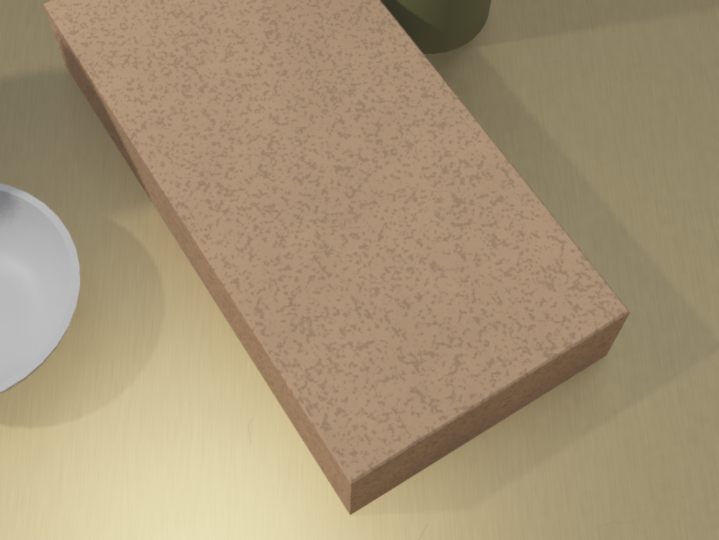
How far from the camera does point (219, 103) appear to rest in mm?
463

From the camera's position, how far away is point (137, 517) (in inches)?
17.08

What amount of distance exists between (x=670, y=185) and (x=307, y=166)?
16.3 centimetres

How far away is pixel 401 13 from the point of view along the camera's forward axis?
50.9 centimetres

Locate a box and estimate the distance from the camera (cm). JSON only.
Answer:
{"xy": [343, 220], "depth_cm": 44.0}

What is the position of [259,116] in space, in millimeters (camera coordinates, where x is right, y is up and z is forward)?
(-40, 61, 461)

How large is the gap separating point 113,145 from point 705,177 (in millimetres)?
259

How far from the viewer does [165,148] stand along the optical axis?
0.454 m

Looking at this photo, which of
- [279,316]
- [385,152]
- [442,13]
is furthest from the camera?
[442,13]

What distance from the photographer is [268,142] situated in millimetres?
456

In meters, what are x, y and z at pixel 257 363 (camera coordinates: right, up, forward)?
(-0.040, -0.036, 0.451)

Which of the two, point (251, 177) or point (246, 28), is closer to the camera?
point (251, 177)

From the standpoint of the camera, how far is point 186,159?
0.452 metres

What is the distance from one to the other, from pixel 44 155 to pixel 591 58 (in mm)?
250

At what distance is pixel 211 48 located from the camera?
47.5cm

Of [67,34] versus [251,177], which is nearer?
[251,177]

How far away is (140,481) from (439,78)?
198 millimetres

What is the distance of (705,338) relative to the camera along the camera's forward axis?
0.469 meters
